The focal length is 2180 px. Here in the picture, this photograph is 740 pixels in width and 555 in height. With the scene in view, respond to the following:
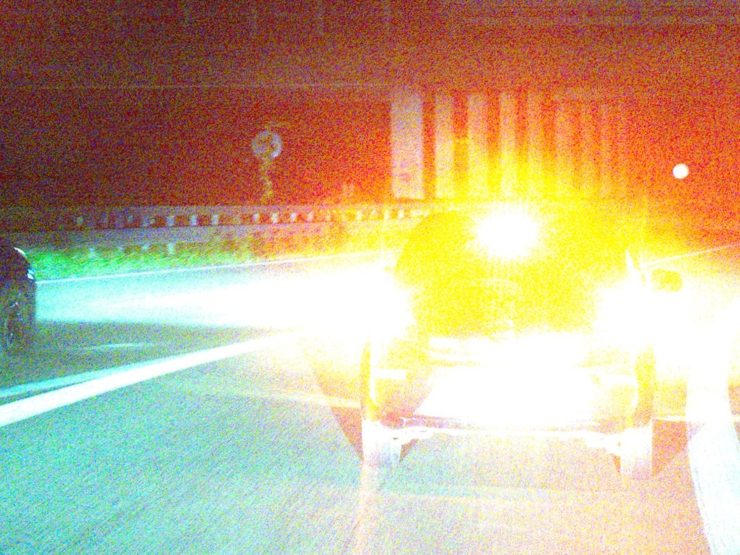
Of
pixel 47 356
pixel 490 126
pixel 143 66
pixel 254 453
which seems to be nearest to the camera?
pixel 254 453

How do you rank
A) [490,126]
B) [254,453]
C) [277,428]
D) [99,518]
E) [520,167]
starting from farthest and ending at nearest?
[520,167]
[490,126]
[277,428]
[254,453]
[99,518]

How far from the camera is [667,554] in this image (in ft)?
33.2

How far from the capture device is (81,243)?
123 ft

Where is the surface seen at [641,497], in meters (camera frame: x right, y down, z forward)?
(1.36, 1.10, 10.92)

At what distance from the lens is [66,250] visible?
36.8 meters

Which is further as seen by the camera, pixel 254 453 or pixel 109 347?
pixel 109 347

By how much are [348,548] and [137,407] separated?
21.2 ft

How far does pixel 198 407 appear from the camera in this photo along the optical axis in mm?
16172

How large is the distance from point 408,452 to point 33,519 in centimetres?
184

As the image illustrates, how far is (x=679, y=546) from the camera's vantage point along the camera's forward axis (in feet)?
33.6

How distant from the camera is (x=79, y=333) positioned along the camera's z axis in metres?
23.4

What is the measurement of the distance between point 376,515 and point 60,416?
16.3 feet

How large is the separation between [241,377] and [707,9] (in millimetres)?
49500

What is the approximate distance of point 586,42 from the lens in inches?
2577

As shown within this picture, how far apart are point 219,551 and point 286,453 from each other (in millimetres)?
4001

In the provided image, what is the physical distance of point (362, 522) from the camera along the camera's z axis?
10.5 meters

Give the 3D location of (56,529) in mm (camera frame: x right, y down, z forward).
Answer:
(-1451, 1162, 10183)

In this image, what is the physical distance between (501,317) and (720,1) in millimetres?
56799

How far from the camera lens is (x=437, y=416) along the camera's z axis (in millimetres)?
10753

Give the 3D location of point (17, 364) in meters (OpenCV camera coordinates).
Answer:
(-3.15, 0.77, 19.58)

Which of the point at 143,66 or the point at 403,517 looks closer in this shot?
the point at 403,517

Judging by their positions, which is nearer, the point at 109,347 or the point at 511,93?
the point at 109,347
